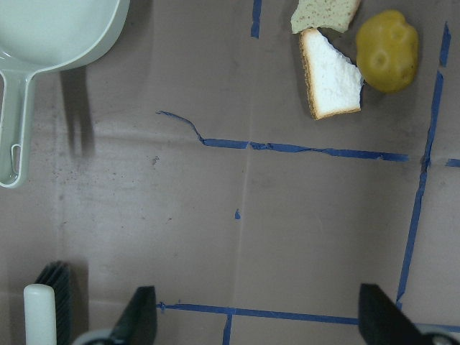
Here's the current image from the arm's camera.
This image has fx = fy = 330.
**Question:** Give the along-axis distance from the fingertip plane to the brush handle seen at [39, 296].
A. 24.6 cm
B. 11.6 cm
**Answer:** A

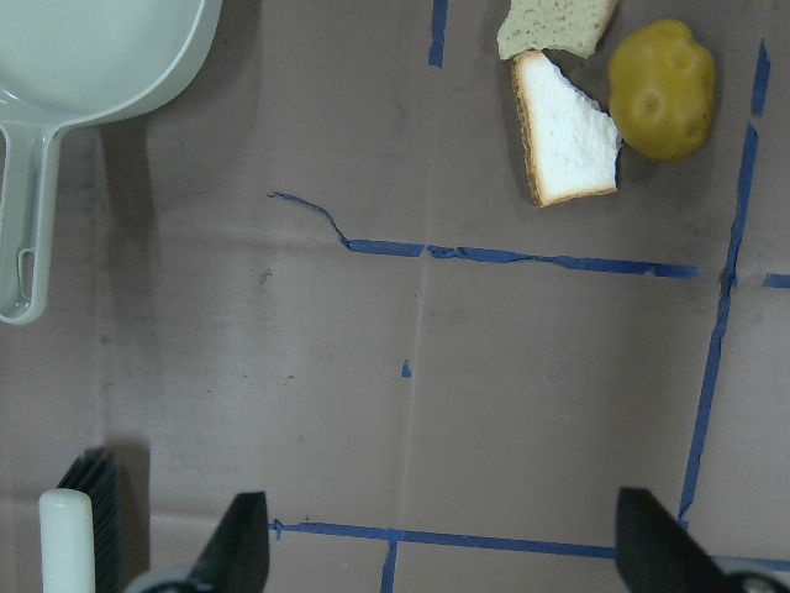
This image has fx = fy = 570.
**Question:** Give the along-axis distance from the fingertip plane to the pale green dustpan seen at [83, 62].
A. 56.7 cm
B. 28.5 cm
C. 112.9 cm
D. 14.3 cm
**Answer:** B

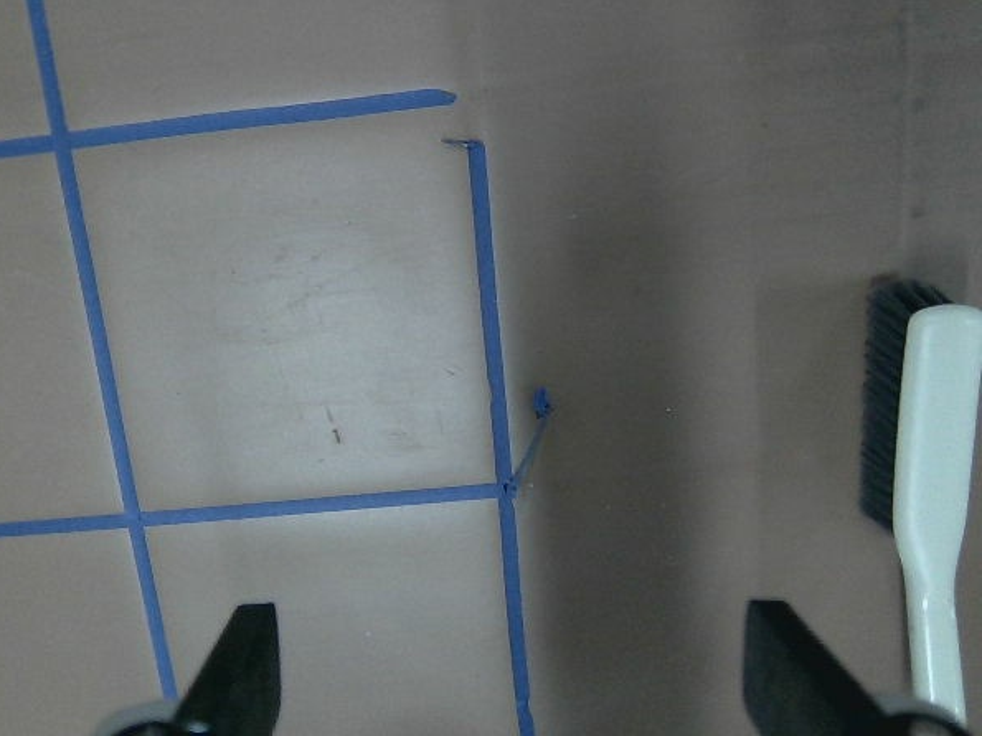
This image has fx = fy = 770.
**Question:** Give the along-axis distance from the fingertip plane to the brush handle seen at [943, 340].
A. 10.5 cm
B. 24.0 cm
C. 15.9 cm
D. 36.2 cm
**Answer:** B

